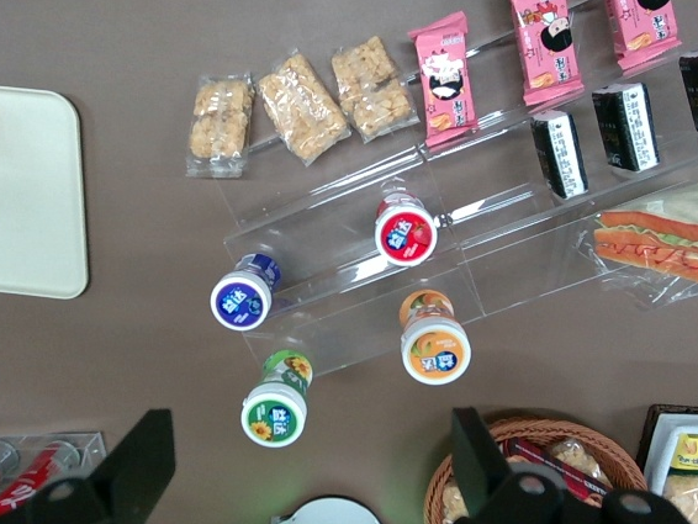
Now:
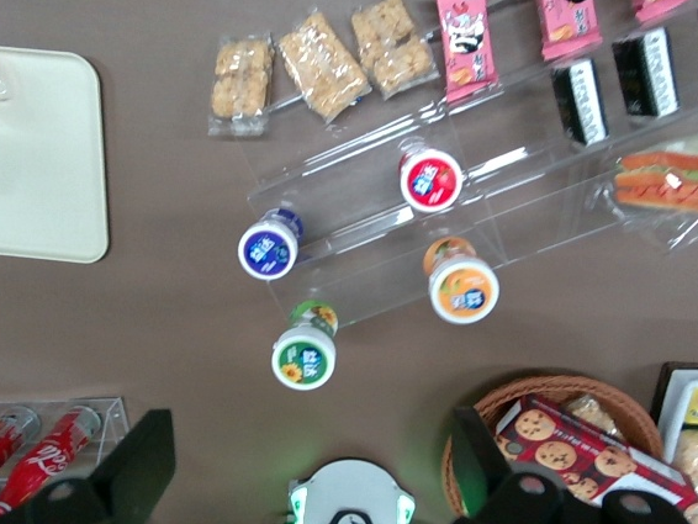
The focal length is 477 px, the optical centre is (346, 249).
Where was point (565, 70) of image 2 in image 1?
[543, 123]
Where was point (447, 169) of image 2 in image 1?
[421, 224]
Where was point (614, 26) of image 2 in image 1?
[598, 70]
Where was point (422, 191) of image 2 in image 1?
[396, 245]
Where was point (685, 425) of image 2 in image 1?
[671, 471]
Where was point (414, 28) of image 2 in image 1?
[395, 72]
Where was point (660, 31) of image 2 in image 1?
[638, 87]
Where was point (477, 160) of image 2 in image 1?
[457, 205]
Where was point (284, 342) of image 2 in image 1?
[253, 399]
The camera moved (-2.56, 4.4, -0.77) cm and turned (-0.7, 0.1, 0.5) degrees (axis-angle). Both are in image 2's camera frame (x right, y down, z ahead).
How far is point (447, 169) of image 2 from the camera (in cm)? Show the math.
Same point in image 1: (421, 224)
Lens distortion: small
Corrected for the turn = (421, 224) rotated by (0.7, -0.1, -0.5) degrees = (420, 218)
Shift in y = 218 - 169 = 49 px
Pixels from centre = 218 - 249 = -31 px
Depth = (focal length * move down - pixels from centre * move ahead) / shift = (477 * 4.4 - (-31) * (-0.77)) / 49 = (2098.8 - 23.87) / 49 = 2074.93 / 49 = 42.3 cm
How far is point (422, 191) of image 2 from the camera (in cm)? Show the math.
Same point in image 1: (396, 245)
Lens distortion: small
Corrected for the turn = (396, 245) rotated by (0.7, -0.1, -0.5) degrees = (395, 239)
Shift in y = 239 - 191 = 48 px
Pixels from centre = 239 - 249 = -10 px
Depth = (focal length * move down - pixels from centre * move ahead) / shift = (477 * 4.4 - (-10) * (-0.77)) / 48 = (2098.8 - 7.7) / 48 = 2091.1 / 48 = 43.6 cm
